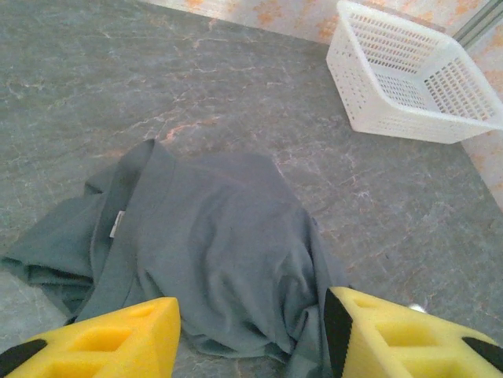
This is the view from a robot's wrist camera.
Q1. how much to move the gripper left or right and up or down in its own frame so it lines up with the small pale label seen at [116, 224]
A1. Left 11.8 centimetres, then down 7.2 centimetres.

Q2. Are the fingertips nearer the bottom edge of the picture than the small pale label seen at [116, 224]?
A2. Yes.

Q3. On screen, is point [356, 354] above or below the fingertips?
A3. Below.

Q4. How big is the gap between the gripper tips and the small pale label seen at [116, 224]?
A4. Roughly 21.0 centimetres.

